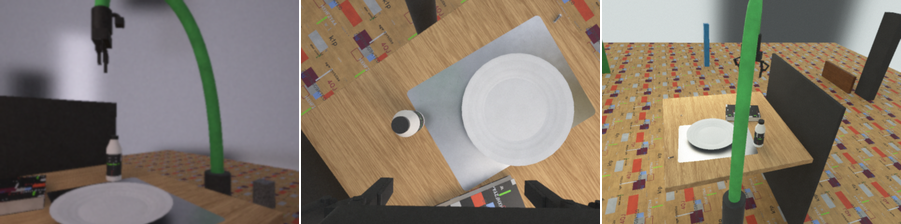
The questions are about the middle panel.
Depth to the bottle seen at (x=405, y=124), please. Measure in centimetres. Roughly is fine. Approximately 34 cm.
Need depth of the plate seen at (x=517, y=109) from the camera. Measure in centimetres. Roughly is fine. Approximately 49 cm.
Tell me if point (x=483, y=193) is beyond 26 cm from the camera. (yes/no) Yes.
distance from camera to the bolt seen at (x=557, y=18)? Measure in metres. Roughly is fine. Approximately 0.49 m.
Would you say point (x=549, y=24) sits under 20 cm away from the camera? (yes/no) No.
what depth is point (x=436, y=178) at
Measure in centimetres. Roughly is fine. Approximately 49 cm.
